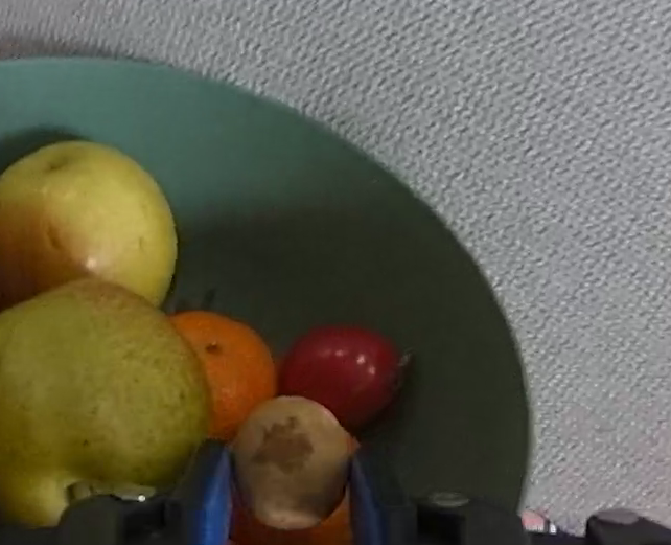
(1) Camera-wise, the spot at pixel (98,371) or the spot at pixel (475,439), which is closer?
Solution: The spot at pixel (98,371) is closer to the camera.
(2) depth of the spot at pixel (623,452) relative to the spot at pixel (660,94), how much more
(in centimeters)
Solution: It's 4.2 cm deeper.
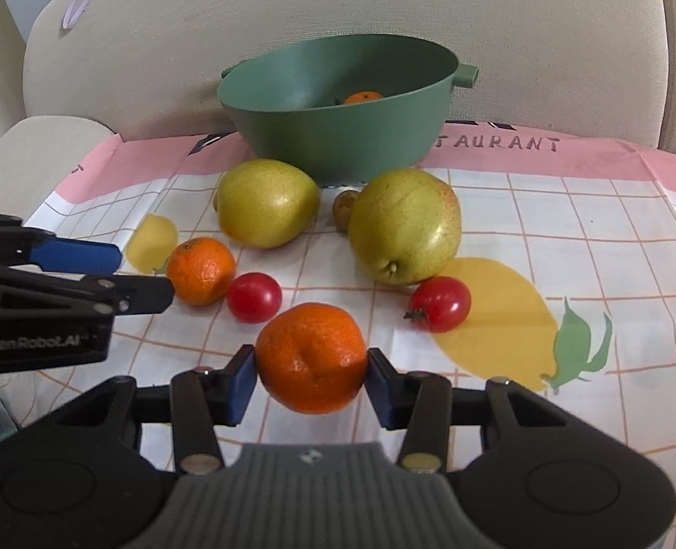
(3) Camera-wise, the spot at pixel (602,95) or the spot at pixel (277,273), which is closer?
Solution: The spot at pixel (277,273) is closer to the camera.
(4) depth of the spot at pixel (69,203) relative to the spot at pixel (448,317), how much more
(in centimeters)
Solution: It's 19.8 cm deeper.
